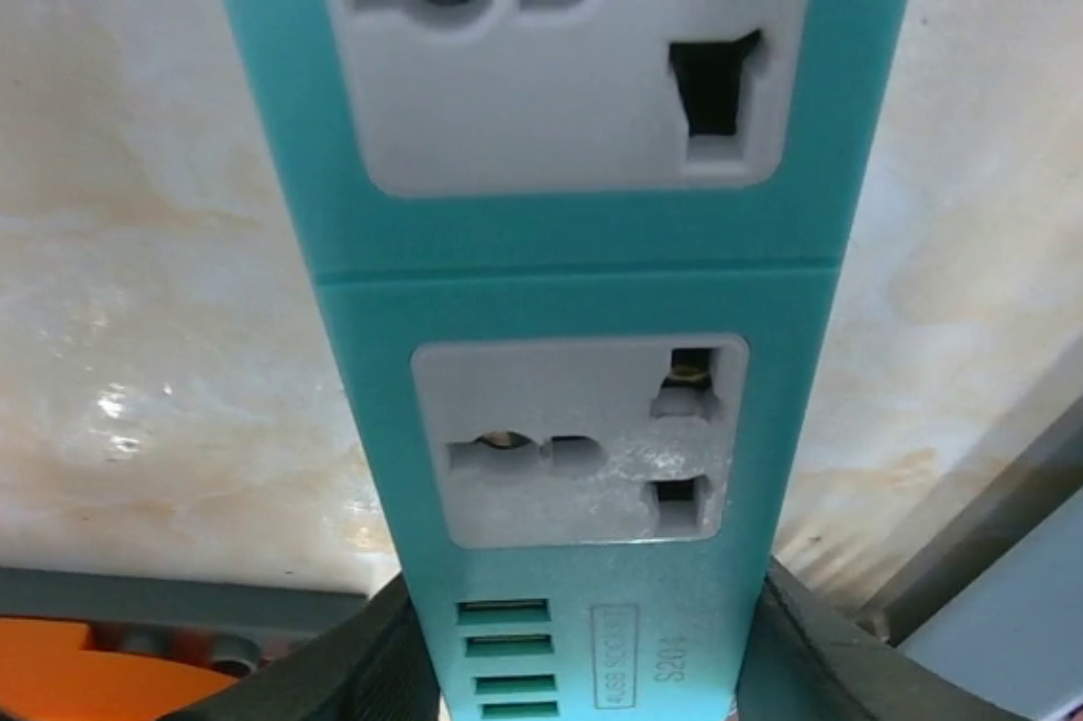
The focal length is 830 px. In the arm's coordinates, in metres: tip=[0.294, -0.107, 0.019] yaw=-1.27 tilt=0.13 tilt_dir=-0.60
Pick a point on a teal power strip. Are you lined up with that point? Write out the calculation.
Teal power strip: at (508, 259)
Spot straight below the gripper: (597, 566)
Gap right in the image ≈ -0.012 m
Gap up in the image ≈ 0.080 m
Image right, in the arm's axes = (cos(yaw), sin(yaw)) = (cos(-1.27), sin(-1.27)) = (0.296, -0.955)
Image up, in the arm's axes = (-sin(yaw), cos(yaw)) = (0.955, 0.296)
Move = gap right · image right + gap up · image up = -0.012 · (0.296, -0.955) + 0.080 · (0.955, 0.296) = (0.073, 0.035) m
New position = tip + move = (0.294, -0.107) + (0.073, 0.035) = (0.367, -0.072) m
Length of the move = √(0.073² + 0.035²) = 0.081 m
Lined up (within 0.02 m)? 0.081 ≥ 0.02, so no
